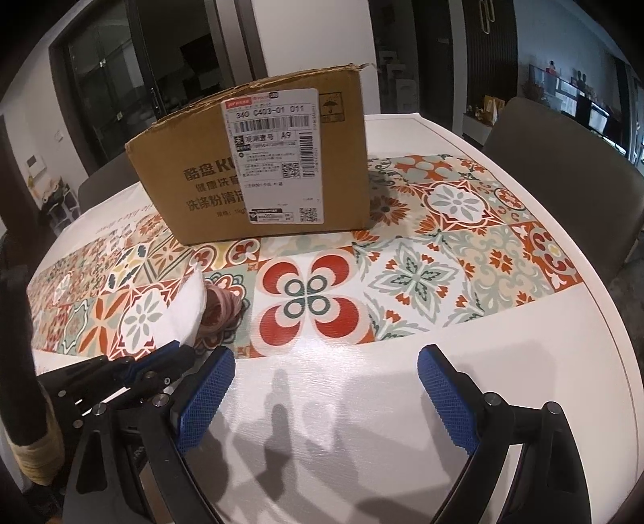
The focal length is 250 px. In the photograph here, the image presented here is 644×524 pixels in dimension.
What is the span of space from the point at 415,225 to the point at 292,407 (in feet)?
0.63

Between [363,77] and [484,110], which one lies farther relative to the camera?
[484,110]

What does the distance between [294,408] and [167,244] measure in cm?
27.1

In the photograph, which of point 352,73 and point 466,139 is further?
point 466,139

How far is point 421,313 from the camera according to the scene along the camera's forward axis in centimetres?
16.9

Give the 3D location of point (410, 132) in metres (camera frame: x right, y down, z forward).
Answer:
(0.170, -0.290, 0.416)

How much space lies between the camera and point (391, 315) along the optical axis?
0.17m

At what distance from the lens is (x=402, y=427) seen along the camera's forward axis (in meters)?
0.12

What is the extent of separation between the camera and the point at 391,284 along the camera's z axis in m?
0.19

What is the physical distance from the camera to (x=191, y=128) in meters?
0.15

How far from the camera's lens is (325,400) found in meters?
0.14

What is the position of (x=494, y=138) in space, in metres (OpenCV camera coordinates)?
(0.335, -0.278, 0.351)

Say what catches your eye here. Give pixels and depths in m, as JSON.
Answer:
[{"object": "box", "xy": [257, 165], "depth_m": 0.183}, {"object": "cloth", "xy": [181, 315], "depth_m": 0.169}]

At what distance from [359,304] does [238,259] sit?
5.09 inches

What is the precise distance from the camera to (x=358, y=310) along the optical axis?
17.9 cm

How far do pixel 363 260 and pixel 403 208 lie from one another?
3.48 inches

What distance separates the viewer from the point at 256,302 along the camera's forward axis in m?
0.20

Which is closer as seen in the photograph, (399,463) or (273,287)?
(399,463)
